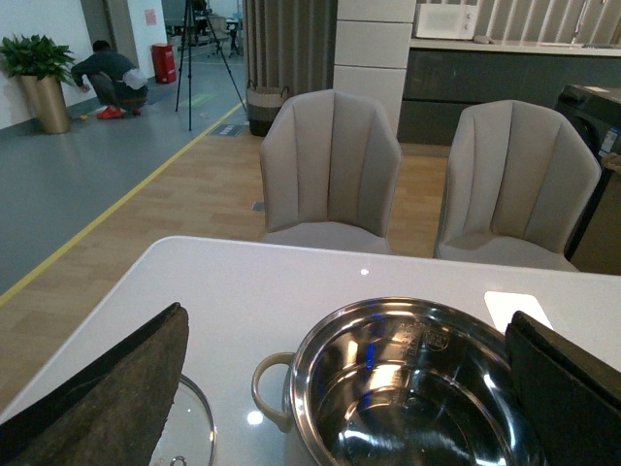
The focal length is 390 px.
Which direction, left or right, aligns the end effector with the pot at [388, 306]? The pot at [388, 306]? right.
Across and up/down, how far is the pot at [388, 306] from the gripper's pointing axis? Move 3.2 inches to the right and 8.4 inches down.
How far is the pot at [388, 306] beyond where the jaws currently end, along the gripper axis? Still 10.2 inches.
